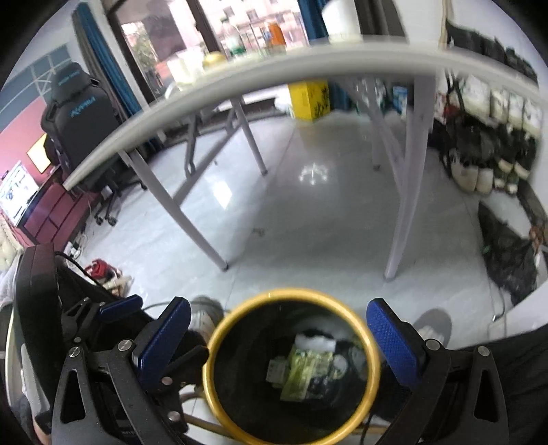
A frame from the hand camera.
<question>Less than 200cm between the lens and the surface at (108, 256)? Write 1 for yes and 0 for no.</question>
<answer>1</answer>
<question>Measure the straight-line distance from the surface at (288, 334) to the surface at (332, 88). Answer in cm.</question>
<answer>136.5</answer>
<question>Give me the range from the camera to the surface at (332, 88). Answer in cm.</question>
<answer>107.4</answer>
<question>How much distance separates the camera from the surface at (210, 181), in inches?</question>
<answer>40.8</answer>
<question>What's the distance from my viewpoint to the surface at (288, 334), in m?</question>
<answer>0.438</answer>
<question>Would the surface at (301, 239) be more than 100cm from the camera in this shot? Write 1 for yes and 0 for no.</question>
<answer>0</answer>
